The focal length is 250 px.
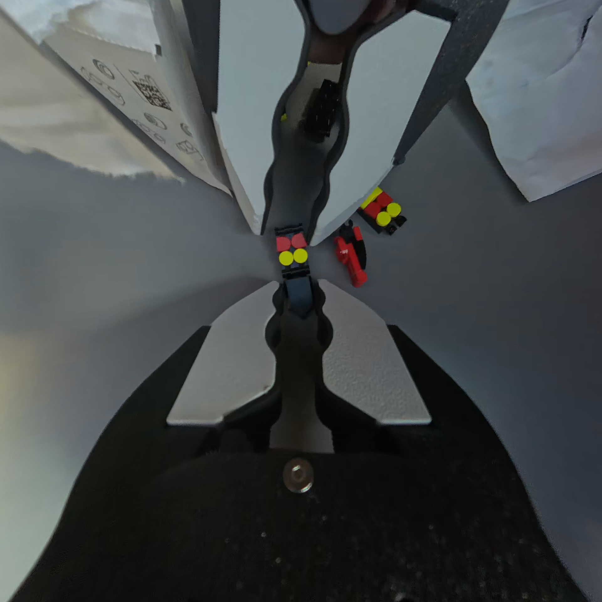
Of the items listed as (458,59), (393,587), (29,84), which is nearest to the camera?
(393,587)

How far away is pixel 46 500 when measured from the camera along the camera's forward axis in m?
0.129

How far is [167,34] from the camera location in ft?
0.295

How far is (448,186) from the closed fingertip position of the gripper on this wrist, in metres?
0.112

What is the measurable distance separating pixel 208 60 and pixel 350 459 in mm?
123

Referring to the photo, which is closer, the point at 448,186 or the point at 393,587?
the point at 393,587

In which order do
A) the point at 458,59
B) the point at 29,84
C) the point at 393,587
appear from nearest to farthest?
1. the point at 393,587
2. the point at 458,59
3. the point at 29,84

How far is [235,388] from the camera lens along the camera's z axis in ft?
0.236

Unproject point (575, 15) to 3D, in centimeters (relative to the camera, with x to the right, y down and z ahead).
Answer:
(17.7, -18.4, 16.2)

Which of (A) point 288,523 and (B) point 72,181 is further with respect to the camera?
(B) point 72,181

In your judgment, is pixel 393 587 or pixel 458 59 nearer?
pixel 393 587

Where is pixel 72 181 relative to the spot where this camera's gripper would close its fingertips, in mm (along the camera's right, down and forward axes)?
(-142, -66, 14)

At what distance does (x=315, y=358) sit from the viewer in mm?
141

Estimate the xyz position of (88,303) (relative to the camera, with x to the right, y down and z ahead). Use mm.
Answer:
(-123, 1, 146)

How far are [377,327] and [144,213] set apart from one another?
152mm

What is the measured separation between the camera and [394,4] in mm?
86

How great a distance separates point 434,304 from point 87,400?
200 millimetres

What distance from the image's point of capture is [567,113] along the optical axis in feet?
0.520

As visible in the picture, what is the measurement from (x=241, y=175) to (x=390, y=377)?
0.099m

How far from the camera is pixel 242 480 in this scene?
4.9 cm

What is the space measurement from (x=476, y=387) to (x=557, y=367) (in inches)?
1.86

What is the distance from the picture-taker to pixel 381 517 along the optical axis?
0.044 metres

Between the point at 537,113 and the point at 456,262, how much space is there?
111 millimetres

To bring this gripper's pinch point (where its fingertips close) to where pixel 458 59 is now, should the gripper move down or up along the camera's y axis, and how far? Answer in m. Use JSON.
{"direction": "up", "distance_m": 0.069}

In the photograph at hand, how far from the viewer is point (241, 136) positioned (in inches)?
3.88

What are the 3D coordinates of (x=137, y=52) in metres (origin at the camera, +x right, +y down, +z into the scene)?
(-0.053, -0.081, 0.083)

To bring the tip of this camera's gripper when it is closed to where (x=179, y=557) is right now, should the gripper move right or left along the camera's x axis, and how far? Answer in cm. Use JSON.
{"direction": "left", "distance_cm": 1.9}
